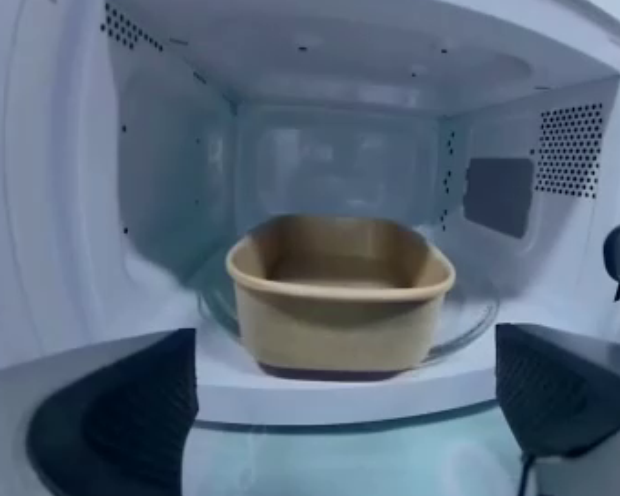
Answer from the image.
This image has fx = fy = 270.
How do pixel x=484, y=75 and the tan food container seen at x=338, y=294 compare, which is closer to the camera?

Of pixel x=484, y=75 and the tan food container seen at x=338, y=294, the camera is closer to the tan food container seen at x=338, y=294.

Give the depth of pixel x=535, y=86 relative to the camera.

Pixel x=535, y=86 is at a depth of 14.3 centimeters.

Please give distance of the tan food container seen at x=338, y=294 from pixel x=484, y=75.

Going straight from the tan food container seen at x=338, y=294 to pixel x=484, y=75 covers 18.4 centimeters.

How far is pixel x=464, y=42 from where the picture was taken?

In this image, the depth of pixel x=464, y=42 is roughly 10.7 centimeters.

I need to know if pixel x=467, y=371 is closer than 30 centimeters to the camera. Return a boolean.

True

